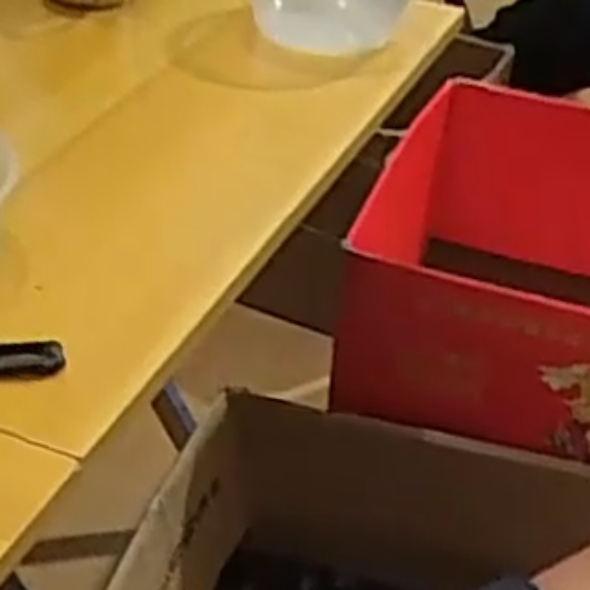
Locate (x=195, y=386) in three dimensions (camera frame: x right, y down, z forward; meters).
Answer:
(-0.108, 0.100, 1.281)

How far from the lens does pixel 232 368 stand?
4.231 ft

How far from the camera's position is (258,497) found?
1.036 metres

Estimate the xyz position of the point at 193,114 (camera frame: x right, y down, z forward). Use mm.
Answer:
(-69, -123, 815)

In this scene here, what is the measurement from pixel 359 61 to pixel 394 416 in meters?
0.303

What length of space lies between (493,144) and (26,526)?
784 mm

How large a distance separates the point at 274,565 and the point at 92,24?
1.660 ft

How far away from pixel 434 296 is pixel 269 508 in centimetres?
26.3

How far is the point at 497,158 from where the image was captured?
1173mm

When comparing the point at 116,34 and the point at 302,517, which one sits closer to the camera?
the point at 116,34

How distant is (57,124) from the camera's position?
3.044ft

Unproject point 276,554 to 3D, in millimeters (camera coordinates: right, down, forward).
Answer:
(-17, 238, 1075)

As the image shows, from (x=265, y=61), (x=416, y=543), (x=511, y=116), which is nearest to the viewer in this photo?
(x=265, y=61)

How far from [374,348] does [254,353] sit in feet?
1.220

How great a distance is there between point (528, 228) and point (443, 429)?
326 mm

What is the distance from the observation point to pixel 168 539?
0.883 m

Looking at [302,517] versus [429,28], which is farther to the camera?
[302,517]

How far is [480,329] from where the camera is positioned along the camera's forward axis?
0.918 metres

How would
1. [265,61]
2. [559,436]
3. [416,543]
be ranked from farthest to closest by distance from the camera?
[416,543], [559,436], [265,61]

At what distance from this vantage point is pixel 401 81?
854 millimetres

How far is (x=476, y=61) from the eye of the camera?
1.434 m

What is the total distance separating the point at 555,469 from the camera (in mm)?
961
